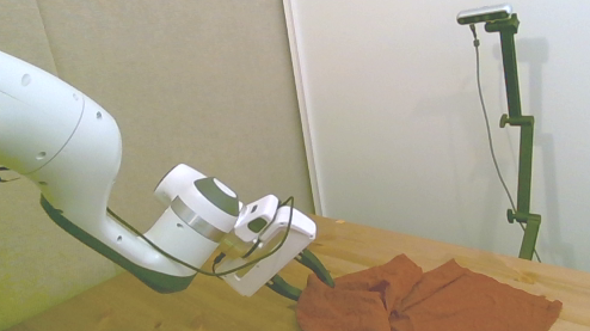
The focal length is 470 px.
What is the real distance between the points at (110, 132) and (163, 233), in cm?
19.6
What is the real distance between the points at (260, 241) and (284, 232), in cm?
4.6
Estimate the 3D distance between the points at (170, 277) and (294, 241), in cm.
21.4
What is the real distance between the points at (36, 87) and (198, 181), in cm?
27.3
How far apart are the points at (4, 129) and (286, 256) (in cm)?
47.8
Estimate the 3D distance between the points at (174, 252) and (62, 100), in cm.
27.0
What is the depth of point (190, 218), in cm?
66.8
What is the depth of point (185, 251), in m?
0.67
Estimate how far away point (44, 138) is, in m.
0.47
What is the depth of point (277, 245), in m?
0.81
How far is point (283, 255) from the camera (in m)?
0.81
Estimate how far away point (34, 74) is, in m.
0.47
